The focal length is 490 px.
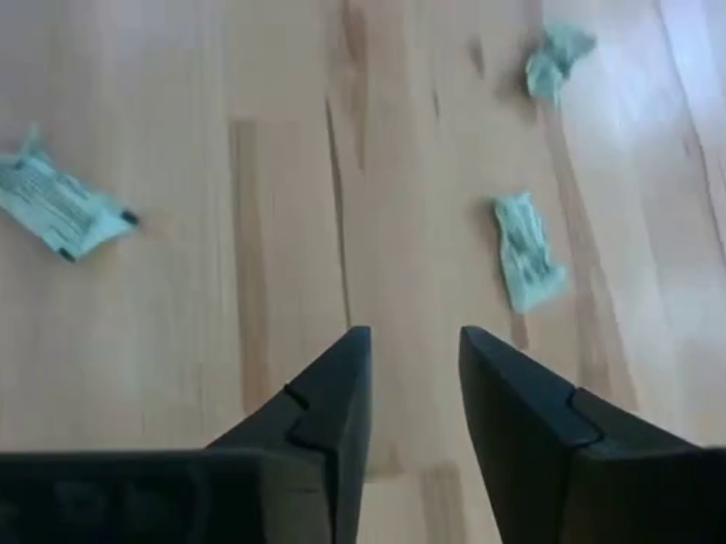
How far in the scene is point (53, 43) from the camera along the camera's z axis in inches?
7.80

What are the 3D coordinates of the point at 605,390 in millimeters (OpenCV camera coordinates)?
(118, 58, 237)

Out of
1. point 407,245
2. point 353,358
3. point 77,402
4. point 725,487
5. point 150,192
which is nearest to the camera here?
point 725,487

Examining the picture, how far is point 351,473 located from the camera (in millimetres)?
78

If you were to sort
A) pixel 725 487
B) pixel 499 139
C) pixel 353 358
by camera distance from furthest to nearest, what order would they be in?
1. pixel 499 139
2. pixel 353 358
3. pixel 725 487

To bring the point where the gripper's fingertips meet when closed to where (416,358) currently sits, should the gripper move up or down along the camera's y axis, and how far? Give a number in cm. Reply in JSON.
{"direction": "down", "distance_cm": 1.9}

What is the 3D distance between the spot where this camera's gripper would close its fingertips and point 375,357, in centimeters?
10.2

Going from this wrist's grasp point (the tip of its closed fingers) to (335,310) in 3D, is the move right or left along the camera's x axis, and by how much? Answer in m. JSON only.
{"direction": "left", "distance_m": 0.025}

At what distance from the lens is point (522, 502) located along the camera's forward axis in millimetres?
74

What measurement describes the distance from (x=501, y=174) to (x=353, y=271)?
0.308 feet

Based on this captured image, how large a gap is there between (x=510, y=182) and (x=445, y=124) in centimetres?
4.3

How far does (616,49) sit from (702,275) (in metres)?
0.142

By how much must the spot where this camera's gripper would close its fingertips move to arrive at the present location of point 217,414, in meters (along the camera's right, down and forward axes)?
(-0.069, 0.036, 0.078)

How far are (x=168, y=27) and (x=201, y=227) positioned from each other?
0.090 m

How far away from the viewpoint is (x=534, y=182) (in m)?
0.251

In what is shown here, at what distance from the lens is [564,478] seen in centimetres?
6.1

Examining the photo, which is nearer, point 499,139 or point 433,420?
point 433,420

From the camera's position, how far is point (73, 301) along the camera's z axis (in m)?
0.181

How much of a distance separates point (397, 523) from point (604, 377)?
4.83 inches

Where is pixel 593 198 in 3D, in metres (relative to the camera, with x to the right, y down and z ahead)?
(0.123, -0.039, 0.259)

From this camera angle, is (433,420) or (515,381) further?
(433,420)

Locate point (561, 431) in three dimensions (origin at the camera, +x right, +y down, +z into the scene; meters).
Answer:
(0.026, 0.020, 0.062)

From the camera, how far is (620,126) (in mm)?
275

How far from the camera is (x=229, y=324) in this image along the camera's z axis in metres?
0.195

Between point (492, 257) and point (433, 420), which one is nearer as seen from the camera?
point (433, 420)

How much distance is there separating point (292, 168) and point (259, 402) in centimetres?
9.9

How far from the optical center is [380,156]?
0.750 feet
